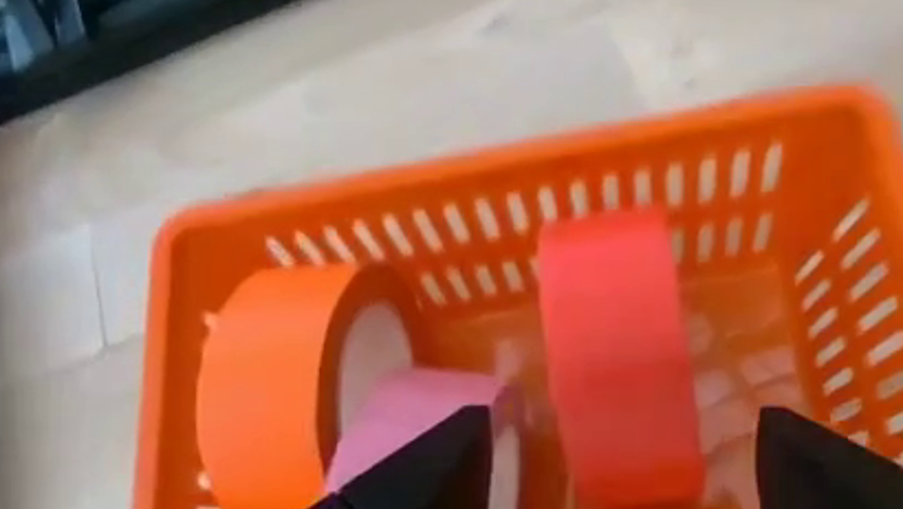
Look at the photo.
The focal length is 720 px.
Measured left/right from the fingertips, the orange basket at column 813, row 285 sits five centimetres to the right.
